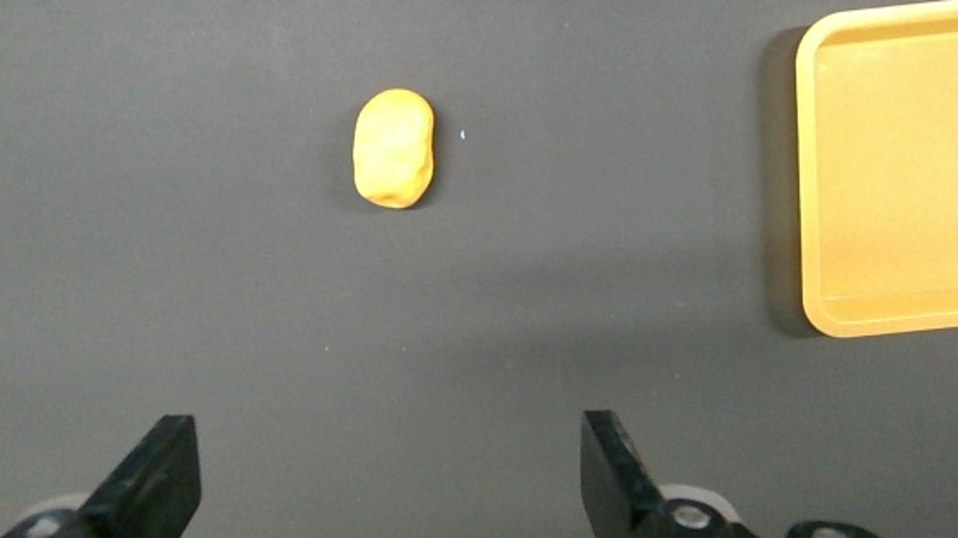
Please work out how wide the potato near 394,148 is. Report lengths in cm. 6.2 centimeters, roughly.
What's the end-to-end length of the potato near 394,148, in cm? Roughly 9.4 centimeters.
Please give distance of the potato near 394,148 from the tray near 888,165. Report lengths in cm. About 40.8 centimeters, straight-line.
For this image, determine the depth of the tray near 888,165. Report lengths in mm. 542 millimeters, roughly.
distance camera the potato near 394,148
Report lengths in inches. Roughly 20.0 inches.
